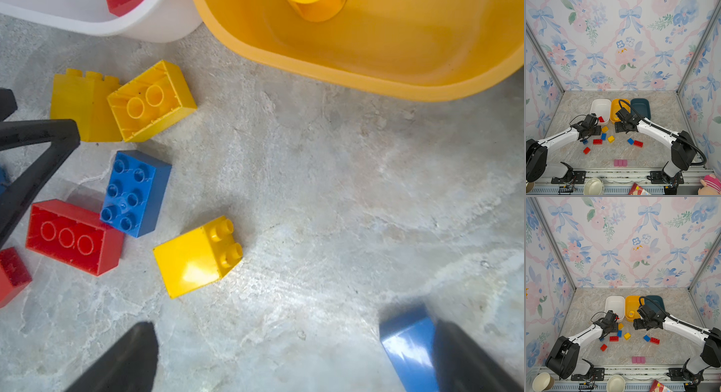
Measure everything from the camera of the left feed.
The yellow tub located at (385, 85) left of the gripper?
no
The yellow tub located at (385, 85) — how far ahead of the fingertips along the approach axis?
~76mm
